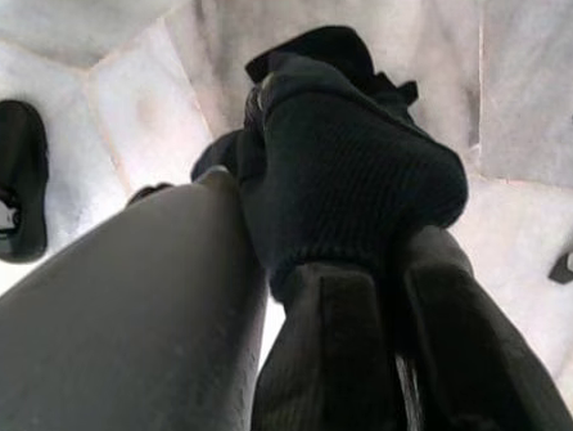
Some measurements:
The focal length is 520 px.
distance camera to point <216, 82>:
590mm.
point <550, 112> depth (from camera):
594mm.
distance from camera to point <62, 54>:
591mm.
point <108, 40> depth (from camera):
587mm.
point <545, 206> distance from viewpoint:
614mm.
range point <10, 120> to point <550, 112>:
623mm.
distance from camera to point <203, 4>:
573mm.
